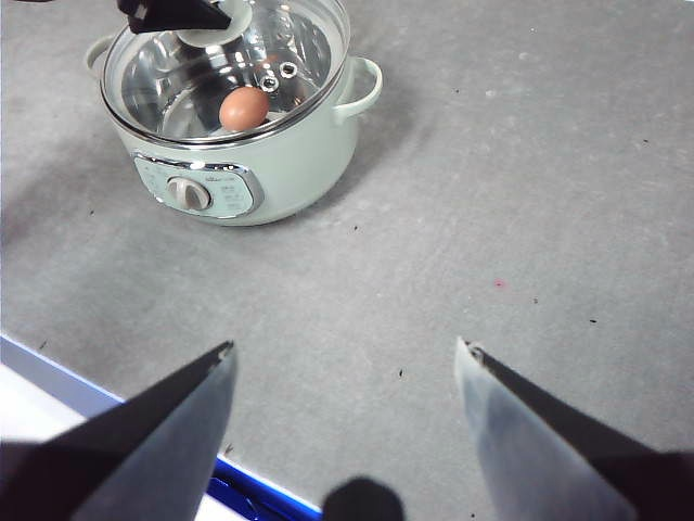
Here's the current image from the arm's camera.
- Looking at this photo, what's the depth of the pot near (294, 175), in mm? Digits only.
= 460
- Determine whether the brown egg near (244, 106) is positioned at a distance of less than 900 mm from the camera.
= Yes.
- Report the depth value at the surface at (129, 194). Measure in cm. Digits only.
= 55.6
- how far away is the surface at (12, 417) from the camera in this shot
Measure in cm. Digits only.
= 43.6
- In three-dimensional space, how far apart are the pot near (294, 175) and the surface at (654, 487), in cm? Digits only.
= 42.3
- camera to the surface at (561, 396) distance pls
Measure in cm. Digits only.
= 42.1
